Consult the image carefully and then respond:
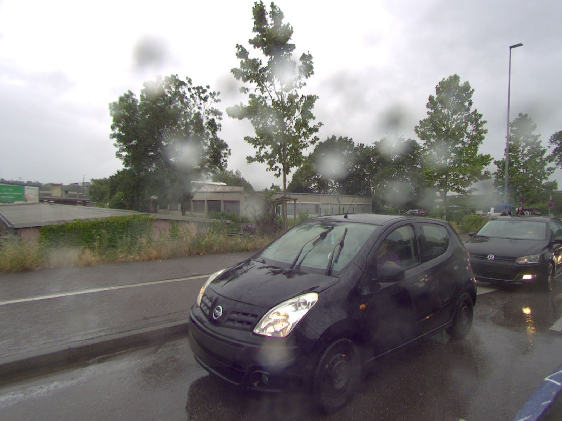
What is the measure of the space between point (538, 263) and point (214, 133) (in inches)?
1358

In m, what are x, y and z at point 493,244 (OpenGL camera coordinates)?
(4.19, -0.65, -6.96)

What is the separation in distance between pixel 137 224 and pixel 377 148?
185 feet

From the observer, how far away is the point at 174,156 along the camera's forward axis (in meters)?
33.0

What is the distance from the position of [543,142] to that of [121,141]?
34.8 meters

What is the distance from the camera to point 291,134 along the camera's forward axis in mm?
13311

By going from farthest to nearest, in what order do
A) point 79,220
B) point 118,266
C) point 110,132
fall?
point 110,132
point 79,220
point 118,266

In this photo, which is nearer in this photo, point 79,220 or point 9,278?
point 9,278

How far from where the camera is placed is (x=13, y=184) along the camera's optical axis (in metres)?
45.4

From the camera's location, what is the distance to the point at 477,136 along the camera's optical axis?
19.8 m

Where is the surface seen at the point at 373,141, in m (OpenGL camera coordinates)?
(17.65, 12.73, -66.85)

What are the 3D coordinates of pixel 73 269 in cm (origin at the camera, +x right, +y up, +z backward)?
(-398, -109, -663)

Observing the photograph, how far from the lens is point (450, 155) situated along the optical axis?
1956cm

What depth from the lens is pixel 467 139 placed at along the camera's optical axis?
20716 millimetres

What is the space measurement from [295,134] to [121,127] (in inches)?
926

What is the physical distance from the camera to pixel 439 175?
1991 cm

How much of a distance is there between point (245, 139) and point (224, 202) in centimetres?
3805

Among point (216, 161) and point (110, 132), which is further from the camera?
point (216, 161)

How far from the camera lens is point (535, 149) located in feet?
88.2

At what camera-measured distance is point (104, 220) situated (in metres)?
18.0

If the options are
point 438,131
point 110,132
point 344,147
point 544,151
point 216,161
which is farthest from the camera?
point 344,147

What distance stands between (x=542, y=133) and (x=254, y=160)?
86.6 ft

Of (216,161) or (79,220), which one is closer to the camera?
(79,220)
